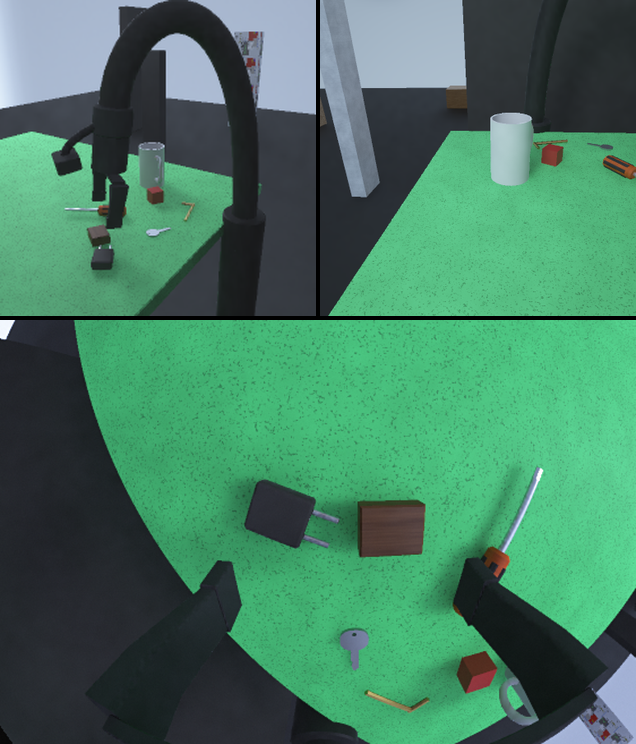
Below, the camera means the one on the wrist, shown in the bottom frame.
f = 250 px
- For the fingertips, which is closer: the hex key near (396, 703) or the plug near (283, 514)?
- the plug
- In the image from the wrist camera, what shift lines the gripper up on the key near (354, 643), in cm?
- right 1.1 cm / down 10.7 cm
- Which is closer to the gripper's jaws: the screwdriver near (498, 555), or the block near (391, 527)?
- the block
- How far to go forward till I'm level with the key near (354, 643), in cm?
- around 5.5 cm
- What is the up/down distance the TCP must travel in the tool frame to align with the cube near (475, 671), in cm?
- down 14.4 cm
